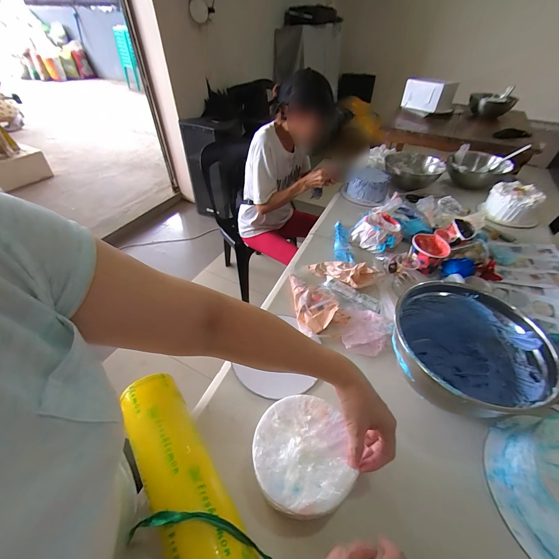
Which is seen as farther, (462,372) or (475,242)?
(475,242)

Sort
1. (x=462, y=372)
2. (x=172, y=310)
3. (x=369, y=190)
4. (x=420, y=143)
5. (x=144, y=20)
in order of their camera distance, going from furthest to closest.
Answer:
(x=144, y=20)
(x=420, y=143)
(x=369, y=190)
(x=462, y=372)
(x=172, y=310)

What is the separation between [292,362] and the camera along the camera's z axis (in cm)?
37.2

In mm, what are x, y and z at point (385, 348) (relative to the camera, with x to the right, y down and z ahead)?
(231, 150, 598)

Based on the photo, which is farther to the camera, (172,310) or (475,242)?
(475,242)

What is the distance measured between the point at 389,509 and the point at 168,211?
2.454 m

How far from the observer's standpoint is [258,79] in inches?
88.58

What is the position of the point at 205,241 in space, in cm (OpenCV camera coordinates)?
(-62.4, -32.6, 231.8)

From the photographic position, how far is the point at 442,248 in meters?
0.751

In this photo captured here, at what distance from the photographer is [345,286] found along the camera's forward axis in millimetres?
719

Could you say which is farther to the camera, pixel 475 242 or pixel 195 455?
pixel 475 242

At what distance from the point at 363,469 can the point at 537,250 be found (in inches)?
35.10

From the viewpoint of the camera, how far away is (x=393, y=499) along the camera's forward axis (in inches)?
17.88

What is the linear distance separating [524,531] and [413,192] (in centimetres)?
102.6

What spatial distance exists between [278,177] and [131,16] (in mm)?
1374

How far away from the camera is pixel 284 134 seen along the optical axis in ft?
3.630

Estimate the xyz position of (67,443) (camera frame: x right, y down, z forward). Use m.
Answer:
(-0.145, 0.112, 0.188)

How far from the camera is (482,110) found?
1.406 metres

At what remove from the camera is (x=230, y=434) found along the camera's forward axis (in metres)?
0.485

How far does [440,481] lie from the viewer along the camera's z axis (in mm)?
445

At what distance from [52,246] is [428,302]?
61.8 cm

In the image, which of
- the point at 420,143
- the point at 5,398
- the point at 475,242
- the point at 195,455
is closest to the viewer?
the point at 5,398

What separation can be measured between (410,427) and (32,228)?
0.595 m
